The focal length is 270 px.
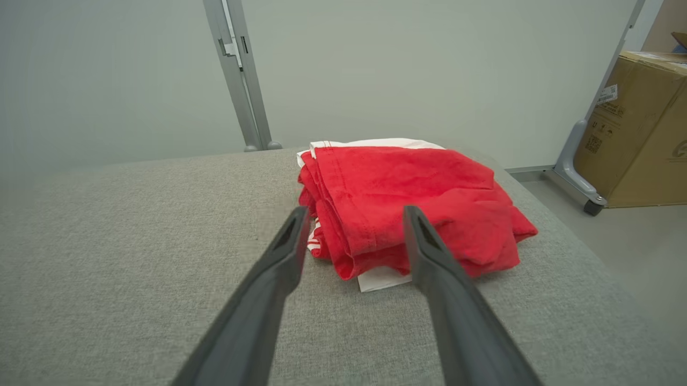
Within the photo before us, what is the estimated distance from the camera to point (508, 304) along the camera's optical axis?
0.640ft

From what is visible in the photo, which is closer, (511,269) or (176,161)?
(511,269)

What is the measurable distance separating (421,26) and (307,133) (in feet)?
1.16

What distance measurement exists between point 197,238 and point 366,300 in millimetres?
168

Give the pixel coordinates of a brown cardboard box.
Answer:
(644,140)

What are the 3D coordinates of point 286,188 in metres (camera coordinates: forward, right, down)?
(0.317, -0.067, -0.003)

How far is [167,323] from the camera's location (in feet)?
0.61

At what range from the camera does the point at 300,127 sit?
67.5cm

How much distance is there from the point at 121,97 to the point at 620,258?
49.76 inches

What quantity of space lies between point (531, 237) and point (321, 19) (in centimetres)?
54.4

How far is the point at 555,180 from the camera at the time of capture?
885 mm

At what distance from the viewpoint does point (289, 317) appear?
19.1 centimetres

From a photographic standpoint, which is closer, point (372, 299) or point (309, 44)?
point (372, 299)

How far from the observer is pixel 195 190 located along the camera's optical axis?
314 millimetres

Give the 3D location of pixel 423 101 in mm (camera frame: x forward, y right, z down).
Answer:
(663, 200, -224)

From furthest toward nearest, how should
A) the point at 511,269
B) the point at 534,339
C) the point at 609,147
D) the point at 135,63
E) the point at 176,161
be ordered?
the point at 609,147 → the point at 135,63 → the point at 176,161 → the point at 511,269 → the point at 534,339

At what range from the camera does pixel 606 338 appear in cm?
17.0

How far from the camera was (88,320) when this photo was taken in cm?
18.6
